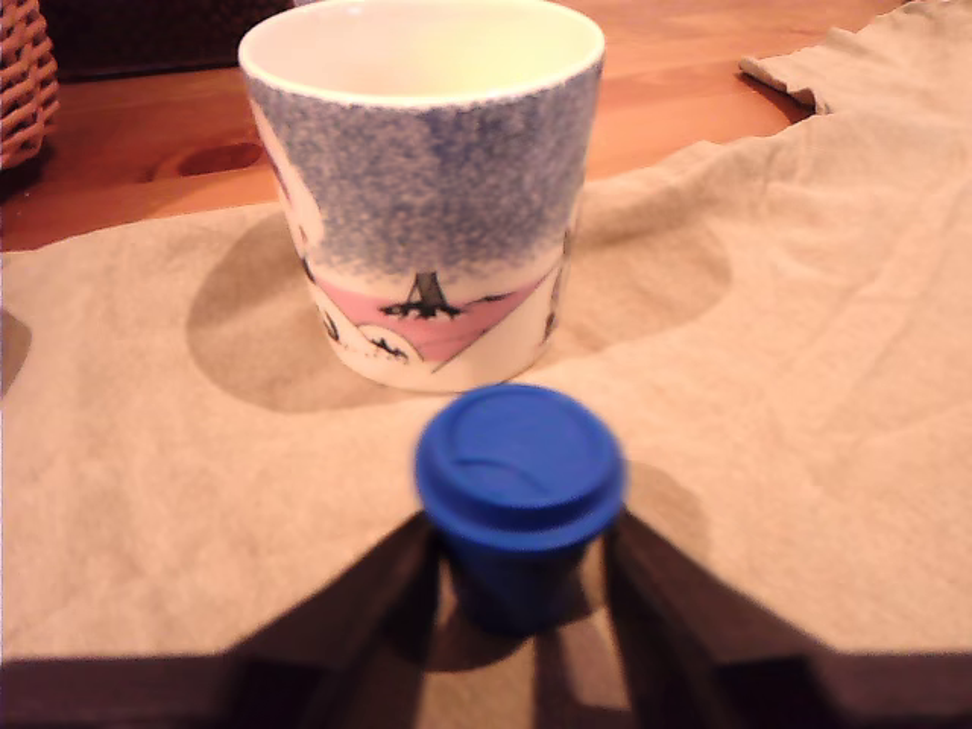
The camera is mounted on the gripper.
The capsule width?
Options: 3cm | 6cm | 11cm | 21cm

3cm

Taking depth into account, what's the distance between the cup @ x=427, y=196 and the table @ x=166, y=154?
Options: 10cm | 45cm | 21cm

21cm

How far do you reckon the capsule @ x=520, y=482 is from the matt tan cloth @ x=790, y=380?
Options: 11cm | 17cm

11cm

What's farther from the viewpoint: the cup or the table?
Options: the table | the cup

the table

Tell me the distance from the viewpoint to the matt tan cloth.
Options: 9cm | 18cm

18cm

